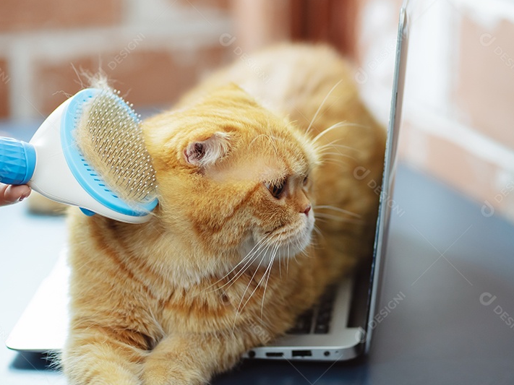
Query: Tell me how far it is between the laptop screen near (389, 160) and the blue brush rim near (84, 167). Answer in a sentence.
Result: The distance separating the laptop screen near (389, 160) and the blue brush rim near (84, 167) is roughly 222 mm.
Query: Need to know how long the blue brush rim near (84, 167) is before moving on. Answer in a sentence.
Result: Tip to tip, the blue brush rim near (84, 167) measures about 88 mm.
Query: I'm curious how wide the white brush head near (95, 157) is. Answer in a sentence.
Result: The real-world width of the white brush head near (95, 157) is close to 101 mm.
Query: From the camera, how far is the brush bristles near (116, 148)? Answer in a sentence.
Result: In camera coordinates, the brush bristles near (116, 148) have a depth of 882 mm.
